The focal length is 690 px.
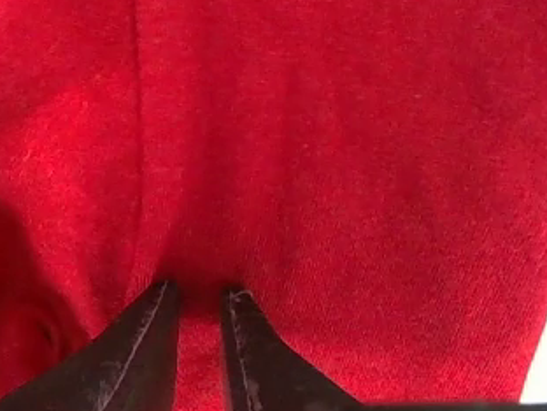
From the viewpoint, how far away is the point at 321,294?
0.14 meters

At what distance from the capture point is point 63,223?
5.16 inches

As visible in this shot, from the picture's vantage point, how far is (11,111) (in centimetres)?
12.1

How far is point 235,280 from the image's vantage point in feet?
0.45

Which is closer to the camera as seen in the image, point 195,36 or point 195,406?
point 195,36

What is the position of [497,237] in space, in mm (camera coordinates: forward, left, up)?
(131, -42, -6)

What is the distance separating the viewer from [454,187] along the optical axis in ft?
0.41

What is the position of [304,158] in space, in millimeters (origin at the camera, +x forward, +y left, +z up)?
(126, -5, 8)

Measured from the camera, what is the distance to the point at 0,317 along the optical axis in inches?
5.50

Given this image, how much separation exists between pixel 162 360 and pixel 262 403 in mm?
39

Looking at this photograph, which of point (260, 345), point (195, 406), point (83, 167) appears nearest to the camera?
point (260, 345)

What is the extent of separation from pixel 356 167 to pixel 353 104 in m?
0.01

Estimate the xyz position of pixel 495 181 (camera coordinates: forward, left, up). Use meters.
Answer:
(0.125, -0.039, 0.004)

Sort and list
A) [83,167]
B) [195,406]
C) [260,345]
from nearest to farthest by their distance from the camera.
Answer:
[260,345]
[83,167]
[195,406]

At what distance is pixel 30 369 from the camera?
0.14 meters

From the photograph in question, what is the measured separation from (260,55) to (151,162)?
0.03 m

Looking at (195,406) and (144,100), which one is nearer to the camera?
(144,100)

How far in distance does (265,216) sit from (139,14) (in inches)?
1.69

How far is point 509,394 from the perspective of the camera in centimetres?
14.7

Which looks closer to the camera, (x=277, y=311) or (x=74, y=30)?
(x=74, y=30)

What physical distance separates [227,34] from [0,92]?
0.04m

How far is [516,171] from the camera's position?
0.12m

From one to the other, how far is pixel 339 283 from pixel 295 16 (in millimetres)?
51
